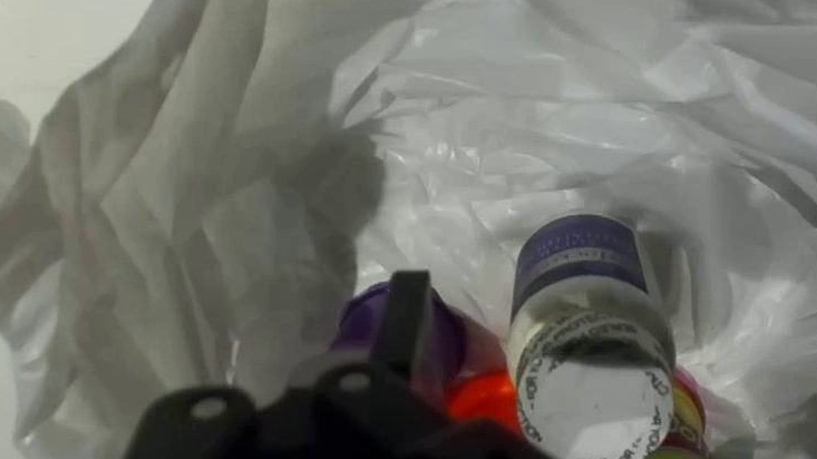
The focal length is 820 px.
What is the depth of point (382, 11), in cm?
23.8
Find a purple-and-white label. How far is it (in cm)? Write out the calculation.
Position in the image: (581, 246)
Opposite edges: (516, 268), (636, 249)
Size in the image = √((636 − 516)² + (268 − 249)²) = 121 px
True size ≈ 3.7 cm
Depth = focal length × true size / size in the image = 820 × 3.7 / 121 = 25.1 cm
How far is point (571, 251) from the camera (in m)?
0.243
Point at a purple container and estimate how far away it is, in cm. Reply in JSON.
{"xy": [353, 321], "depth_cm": 28.1}
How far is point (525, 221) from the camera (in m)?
0.274
